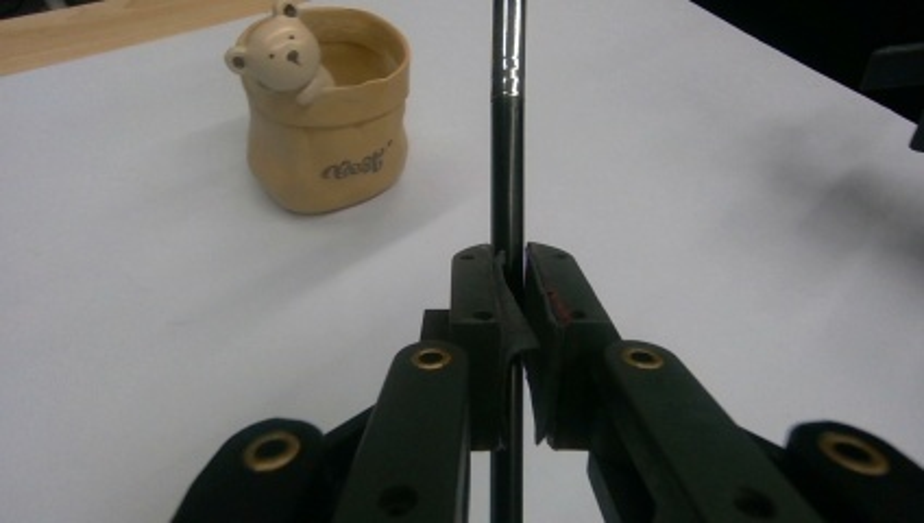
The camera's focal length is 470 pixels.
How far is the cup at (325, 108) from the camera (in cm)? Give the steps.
Real size ≈ 7.0 cm
Edges: (249, 105), (404, 112)
Size in pixels = √((404 - 249)² + (112 - 105)²) = 155 px
Distance from the camera = focal length · real size / size in pixels = 470 · 7.0 / 155 = 21.2 cm
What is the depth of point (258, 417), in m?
0.19
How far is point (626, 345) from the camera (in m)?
0.08
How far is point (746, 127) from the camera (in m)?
0.38
